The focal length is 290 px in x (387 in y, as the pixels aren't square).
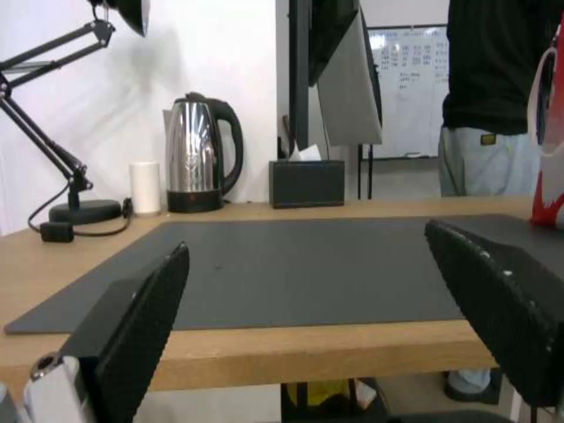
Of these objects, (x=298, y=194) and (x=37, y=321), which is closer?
(x=37, y=321)

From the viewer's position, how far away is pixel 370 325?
24.3 centimetres

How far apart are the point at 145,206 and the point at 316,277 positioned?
517 mm

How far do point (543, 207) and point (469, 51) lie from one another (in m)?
0.814

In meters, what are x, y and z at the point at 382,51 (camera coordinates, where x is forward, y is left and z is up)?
(2.588, -0.902, 1.128)

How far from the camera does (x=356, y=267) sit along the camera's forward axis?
36.8 cm

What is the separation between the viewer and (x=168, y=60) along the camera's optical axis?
81.3 centimetres

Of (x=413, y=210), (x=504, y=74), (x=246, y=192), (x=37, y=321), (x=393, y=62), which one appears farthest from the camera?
(x=393, y=62)

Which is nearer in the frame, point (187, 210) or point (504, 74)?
point (187, 210)

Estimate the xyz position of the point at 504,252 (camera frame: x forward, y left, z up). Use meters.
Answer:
(0.090, -0.070, -0.008)

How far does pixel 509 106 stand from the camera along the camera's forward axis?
108.1cm

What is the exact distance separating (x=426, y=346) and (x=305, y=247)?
0.241m

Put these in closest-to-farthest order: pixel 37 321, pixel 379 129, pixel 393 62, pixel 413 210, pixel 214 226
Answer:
pixel 37 321, pixel 214 226, pixel 413 210, pixel 379 129, pixel 393 62

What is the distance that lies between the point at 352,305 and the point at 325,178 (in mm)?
525

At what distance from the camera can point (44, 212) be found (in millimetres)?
859

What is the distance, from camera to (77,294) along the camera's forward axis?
30.0 centimetres

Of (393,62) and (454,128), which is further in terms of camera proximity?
(393,62)

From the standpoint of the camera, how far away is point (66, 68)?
2.632 feet

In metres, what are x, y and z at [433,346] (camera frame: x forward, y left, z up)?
(0.220, -0.116, -0.074)

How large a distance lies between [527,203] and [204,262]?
86.2cm

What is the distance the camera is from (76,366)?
0.211ft

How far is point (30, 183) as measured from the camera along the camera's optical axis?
0.849 metres

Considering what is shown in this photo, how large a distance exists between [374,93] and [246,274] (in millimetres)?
1652
